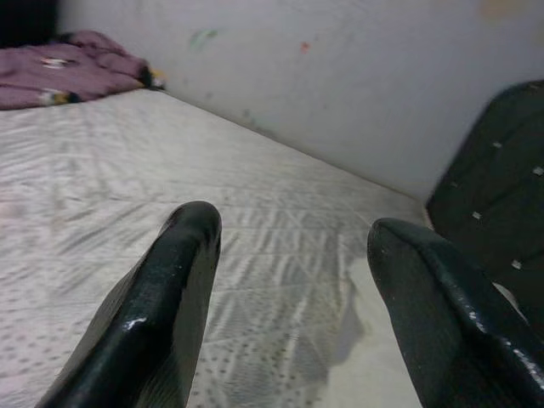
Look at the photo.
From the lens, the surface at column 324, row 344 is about 23.7 inches away.
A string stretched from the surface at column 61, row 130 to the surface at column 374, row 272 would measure 41.9 inches.
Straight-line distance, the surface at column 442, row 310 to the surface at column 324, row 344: 23.2 inches.
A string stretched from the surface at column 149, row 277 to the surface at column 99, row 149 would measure 38.6 inches.
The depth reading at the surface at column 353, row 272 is 26.7 inches.
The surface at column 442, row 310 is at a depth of 2.5 inches.
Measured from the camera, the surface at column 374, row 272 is 4.0 inches away.
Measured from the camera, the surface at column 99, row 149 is 36.4 inches away.
